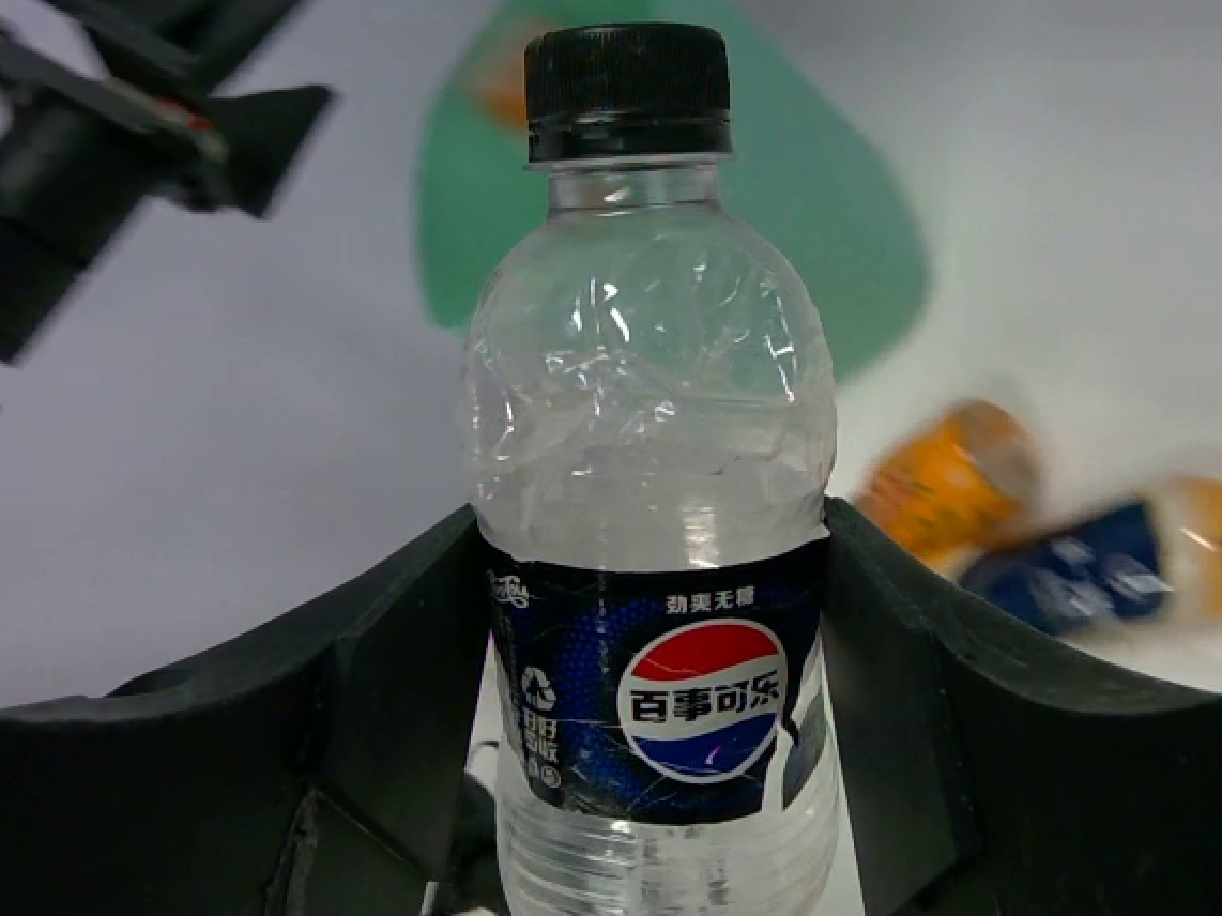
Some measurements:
Input: Assuming the orange bottle near [951, 486] stays put, should the mint-green bin near [807, 182] be carried down or up in the picture to reach it?
Output: down
Input: If the orange bottle near [951, 486] were picked up and set down at the dark cap near [613, 90], which way would it have moved across the image: left or right?
Output: left
Input: Along the horizontal axis of the image, is the mint-green bin near [807, 182] left or right of the dark cap near [613, 90]?
Output: right
Input: The mint-green bin near [807, 182] stays put while the dark cap near [613, 90] is moved to it. Is that move closer to the camera or farther from the camera?
Output: farther
Input: Considering only the image's vertical axis, to reach the orange bottle near [951, 486], which way does the dark cap near [613, 90] need to move?
Output: down
Input: When the dark cap near [613, 90] is moved over to the orange bottle near [951, 486], does it end up farther from the camera or closer to it?
Output: farther
Input: Is the dark cap near [613, 90] too wide to be grasped by fingers that can open only to 40 millimeters?
Output: no
